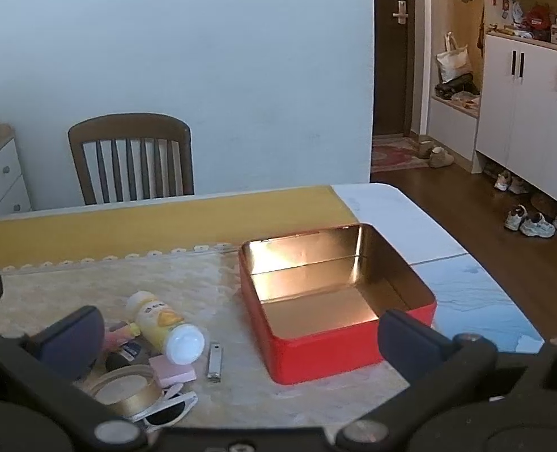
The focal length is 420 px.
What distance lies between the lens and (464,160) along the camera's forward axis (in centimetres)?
277.3

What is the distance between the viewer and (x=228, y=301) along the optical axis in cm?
52.2

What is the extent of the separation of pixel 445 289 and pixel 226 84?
105.2 cm

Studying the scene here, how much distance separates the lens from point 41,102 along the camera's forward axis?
3.946 ft

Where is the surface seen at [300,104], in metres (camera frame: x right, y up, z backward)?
(0.081, 0.422, -1.429)

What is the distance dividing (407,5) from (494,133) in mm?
1236

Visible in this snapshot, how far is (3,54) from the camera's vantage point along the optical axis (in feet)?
3.57

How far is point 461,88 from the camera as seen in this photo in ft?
9.50

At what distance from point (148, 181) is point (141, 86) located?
0.32m

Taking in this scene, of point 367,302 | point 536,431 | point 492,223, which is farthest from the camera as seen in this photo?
point 492,223

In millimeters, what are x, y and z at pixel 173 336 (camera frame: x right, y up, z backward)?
(-101, -108, -393)

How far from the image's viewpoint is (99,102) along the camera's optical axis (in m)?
1.26

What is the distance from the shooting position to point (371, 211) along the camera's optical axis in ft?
2.36

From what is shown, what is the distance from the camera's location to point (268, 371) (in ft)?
1.36

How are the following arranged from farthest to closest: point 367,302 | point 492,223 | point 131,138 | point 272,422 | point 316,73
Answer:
1. point 492,223
2. point 316,73
3. point 131,138
4. point 367,302
5. point 272,422

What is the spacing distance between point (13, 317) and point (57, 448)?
54.3cm

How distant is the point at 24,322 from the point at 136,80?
998 mm

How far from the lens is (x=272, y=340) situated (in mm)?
381

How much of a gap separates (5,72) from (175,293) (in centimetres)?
113.2

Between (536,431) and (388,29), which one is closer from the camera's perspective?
(536,431)

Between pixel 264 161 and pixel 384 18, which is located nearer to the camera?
pixel 264 161

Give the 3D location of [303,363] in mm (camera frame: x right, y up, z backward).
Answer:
(26, -133, -392)
